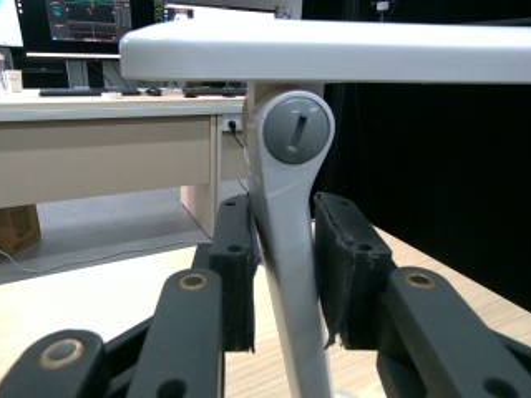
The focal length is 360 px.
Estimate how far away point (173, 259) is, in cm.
56.6
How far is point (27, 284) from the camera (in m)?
0.489
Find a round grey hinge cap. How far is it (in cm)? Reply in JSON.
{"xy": [296, 126], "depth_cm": 7.5}
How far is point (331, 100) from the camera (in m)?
1.539
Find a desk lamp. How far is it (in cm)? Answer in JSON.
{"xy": [291, 55], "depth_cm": 6.3}
